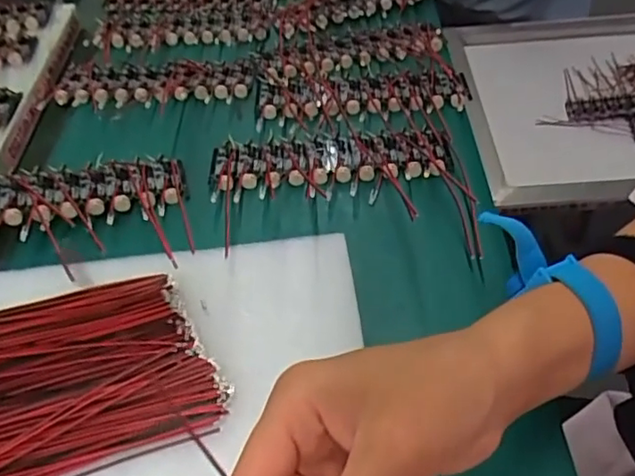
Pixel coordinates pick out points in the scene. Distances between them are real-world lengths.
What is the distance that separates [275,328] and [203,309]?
0.041m

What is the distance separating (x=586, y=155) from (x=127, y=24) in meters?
0.573

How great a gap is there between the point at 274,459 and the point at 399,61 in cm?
38.2

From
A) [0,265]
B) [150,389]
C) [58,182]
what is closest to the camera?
[150,389]

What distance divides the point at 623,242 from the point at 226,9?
440 mm

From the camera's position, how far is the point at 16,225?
374 millimetres

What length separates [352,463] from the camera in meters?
0.177

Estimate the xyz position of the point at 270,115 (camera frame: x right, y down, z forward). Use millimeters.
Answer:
(-35, -93, 454)

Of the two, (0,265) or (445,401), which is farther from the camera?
(0,265)

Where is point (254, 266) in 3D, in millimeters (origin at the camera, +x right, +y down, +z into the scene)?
(-36, 17, 349)

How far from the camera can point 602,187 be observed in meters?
0.719

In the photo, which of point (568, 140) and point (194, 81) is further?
point (568, 140)

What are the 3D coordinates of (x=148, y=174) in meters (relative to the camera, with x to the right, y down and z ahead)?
(-0.116, -0.044, 0.415)

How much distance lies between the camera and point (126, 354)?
0.966ft

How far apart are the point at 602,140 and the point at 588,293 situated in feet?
2.099

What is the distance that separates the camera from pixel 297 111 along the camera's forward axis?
44.7 centimetres

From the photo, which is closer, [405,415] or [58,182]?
[405,415]

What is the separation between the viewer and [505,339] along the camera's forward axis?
0.679 ft

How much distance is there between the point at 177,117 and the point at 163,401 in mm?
258

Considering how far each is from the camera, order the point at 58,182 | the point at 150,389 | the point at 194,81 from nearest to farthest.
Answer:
the point at 150,389
the point at 58,182
the point at 194,81

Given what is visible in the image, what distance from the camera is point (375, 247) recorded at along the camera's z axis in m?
0.362

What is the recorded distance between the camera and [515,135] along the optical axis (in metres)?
0.830

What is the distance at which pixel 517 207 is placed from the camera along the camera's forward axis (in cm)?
71.1
